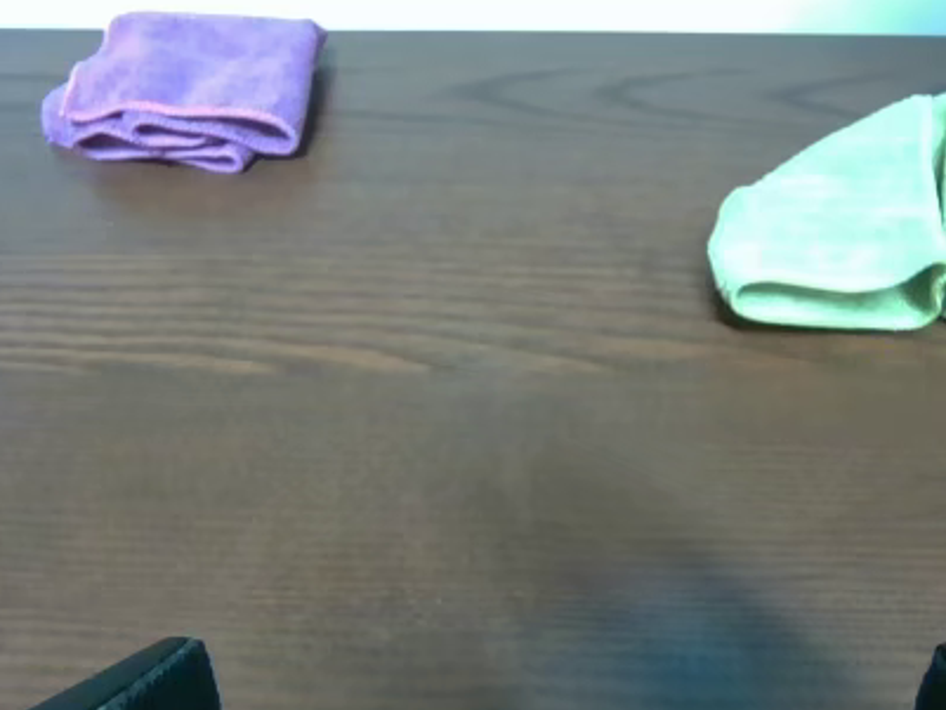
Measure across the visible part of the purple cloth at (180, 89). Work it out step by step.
True size ≈ 12.4 cm
Edge pixels: (69, 82), (307, 99)
Size in pixels = √((307 − 69)² + (99 − 82)²) = 239 px
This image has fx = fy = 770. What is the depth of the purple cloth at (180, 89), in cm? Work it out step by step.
Distance from the camera = focal length × true size ÷ size in pixels = 770 × 12.4 ÷ 239 = 39.9 cm
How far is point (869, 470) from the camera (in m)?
0.280
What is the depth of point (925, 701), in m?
0.094
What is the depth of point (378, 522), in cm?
26.1
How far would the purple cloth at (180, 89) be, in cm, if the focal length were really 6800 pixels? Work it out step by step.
Distance from the camera = focal length × true size ÷ size in pixels = 6800 × 12.4 ÷ 239 = 352.8 cm
